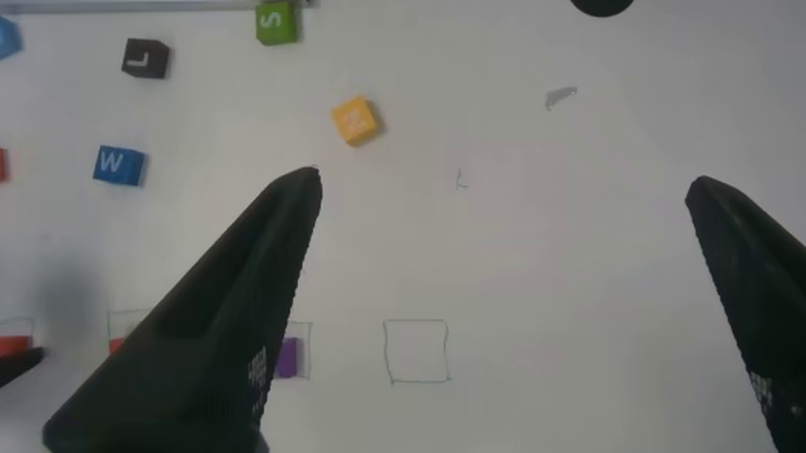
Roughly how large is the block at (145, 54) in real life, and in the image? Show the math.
Real span ≈ 3.1 cm
Endpoints: (144, 78), (147, 41)
Span in the image = √((147 - 144)² + (78 - 41)²) = 37 px
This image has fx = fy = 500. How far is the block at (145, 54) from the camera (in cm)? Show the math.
Depth = focal length · real span / span in the image = 500 · 3.1 / 37 = 41.9 cm
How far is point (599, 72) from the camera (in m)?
0.407
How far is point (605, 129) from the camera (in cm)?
40.0
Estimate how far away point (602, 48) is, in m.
0.409
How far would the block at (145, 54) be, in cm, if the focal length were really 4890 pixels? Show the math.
Depth = focal length · real span / span in the image = 4890 · 3.1 / 37 = 409.7 cm
